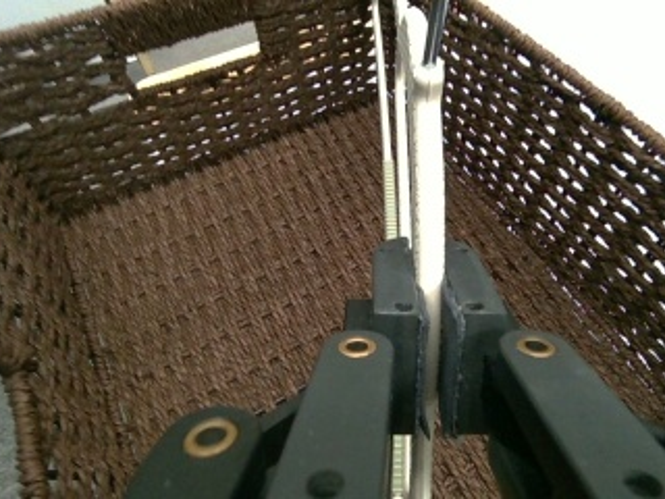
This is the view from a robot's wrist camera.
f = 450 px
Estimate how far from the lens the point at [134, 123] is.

29.2 cm.

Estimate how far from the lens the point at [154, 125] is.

30.0 cm.

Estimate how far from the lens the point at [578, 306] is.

25.0 cm.

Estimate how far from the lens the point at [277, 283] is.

27.9 cm.

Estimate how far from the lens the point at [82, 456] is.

20.2 cm.

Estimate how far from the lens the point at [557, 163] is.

21.9 cm.

